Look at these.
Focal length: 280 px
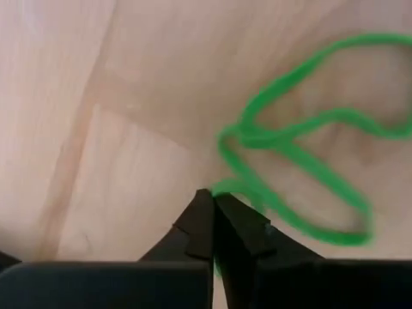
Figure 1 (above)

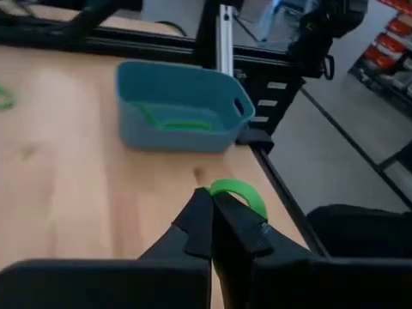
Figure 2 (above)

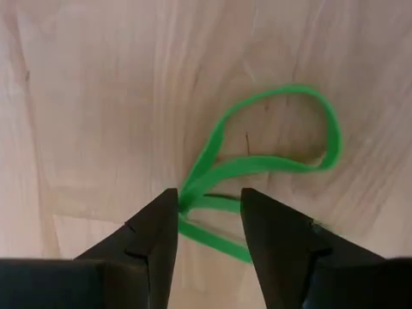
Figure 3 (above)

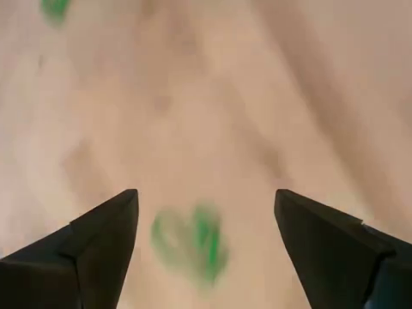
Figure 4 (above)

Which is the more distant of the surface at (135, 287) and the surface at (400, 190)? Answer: surface at (135, 287)
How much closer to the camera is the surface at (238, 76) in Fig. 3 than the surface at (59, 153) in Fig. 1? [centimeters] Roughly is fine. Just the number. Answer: 3
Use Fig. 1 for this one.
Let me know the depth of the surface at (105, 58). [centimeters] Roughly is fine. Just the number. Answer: 11
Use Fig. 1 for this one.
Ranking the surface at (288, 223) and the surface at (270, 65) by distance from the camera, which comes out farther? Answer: surface at (288, 223)
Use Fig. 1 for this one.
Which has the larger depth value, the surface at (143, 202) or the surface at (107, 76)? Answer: surface at (143, 202)
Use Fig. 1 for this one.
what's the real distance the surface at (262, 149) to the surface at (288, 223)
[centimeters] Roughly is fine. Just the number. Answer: 4
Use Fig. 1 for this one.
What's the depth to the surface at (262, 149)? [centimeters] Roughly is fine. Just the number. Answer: 11
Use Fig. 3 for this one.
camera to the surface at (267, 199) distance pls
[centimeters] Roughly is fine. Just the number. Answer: 9
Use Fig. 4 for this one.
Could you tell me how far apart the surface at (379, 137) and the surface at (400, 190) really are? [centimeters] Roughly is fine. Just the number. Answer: 4
